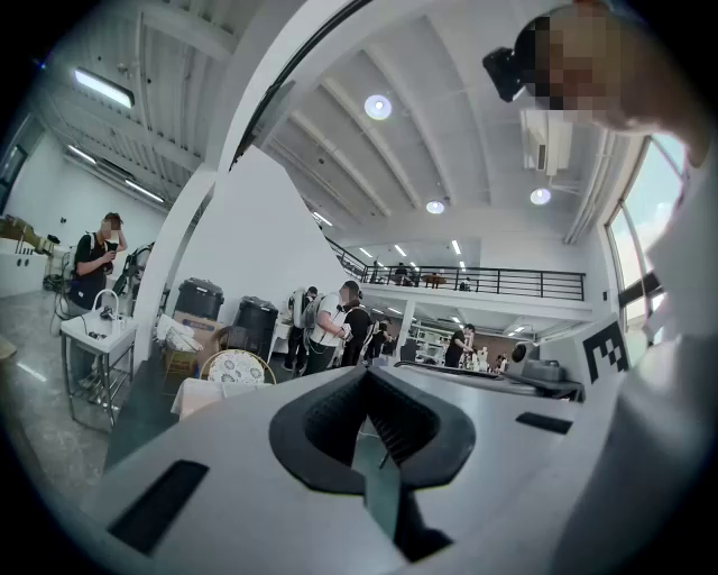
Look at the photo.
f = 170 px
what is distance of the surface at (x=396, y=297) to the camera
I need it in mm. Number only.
6046
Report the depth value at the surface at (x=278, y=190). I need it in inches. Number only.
111.5
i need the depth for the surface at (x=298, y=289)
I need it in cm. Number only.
341.7
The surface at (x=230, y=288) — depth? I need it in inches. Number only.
94.7
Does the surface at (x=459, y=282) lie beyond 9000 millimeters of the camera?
no
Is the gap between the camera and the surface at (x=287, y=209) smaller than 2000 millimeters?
no
